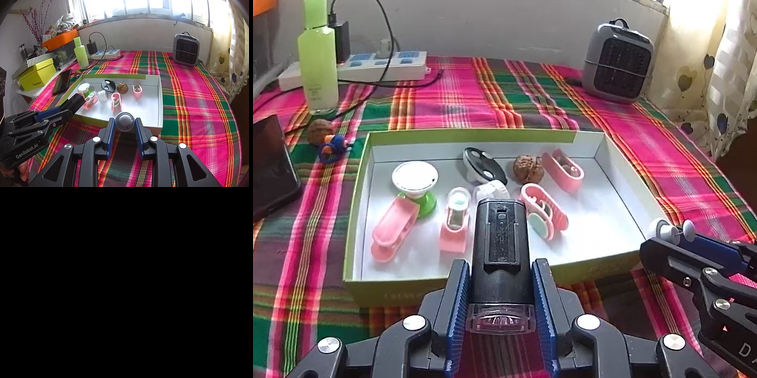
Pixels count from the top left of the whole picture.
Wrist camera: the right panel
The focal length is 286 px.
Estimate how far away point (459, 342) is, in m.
0.083
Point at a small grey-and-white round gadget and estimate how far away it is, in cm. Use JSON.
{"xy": [669, 230], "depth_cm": 14.7}
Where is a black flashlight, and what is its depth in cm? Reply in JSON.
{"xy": [500, 241], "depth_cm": 12.1}
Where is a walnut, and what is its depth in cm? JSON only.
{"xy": [527, 168], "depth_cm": 24.5}
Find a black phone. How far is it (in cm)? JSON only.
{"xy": [263, 170], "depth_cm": 20.9}
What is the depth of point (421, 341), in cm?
7.2
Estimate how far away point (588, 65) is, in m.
0.428
